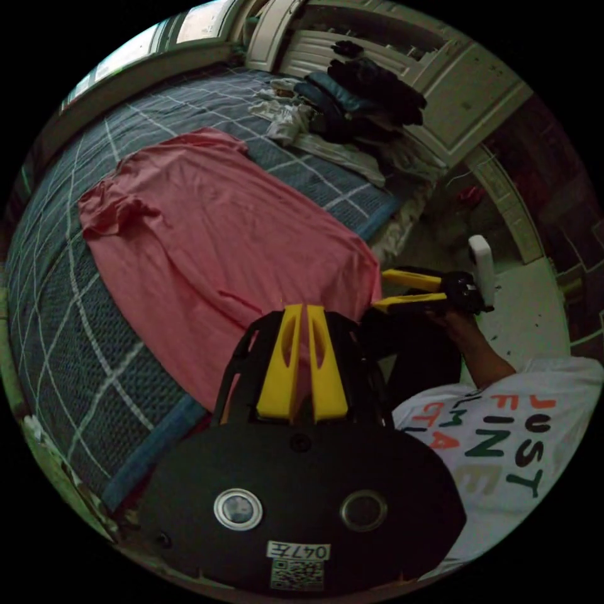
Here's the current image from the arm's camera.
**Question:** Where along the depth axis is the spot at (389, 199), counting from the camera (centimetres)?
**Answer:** 40.2

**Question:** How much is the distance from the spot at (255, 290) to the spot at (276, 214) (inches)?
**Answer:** 5.4

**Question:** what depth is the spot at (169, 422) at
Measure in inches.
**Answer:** 6.0

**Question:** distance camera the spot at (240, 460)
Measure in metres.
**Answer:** 0.040

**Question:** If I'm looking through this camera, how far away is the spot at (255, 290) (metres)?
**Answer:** 0.219

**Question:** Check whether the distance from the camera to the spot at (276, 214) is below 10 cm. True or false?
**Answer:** False.

